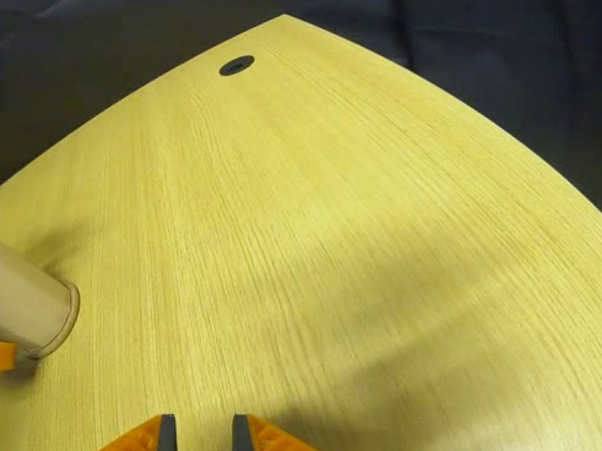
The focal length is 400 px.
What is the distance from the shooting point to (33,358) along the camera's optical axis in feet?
0.849

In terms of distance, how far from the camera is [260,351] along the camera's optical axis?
0.210m

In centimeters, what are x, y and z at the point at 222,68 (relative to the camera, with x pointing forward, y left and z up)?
(48.9, 9.2, 24.3)

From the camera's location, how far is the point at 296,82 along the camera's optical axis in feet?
1.280

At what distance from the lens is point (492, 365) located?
0.163 metres

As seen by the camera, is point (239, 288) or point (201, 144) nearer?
point (239, 288)

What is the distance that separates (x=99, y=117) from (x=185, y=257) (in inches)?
17.16

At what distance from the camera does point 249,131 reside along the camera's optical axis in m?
0.360

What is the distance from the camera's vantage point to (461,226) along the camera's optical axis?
0.718ft

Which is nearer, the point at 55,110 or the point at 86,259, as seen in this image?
the point at 86,259

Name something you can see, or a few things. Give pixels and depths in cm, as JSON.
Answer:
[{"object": "cup", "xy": [10, 298], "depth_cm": 22.9}, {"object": "round yellow wooden table", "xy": [352, 262], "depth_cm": 22.9}]

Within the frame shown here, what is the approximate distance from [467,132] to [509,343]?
166 millimetres

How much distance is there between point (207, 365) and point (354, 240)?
0.399ft

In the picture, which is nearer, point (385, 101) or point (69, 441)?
point (69, 441)

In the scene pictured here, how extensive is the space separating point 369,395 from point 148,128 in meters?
0.426

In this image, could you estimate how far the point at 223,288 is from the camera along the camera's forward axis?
0.249 metres

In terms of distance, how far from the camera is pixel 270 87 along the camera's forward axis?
1.326ft

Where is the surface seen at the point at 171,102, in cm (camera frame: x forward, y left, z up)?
(48.0, 16.2, 18.9)
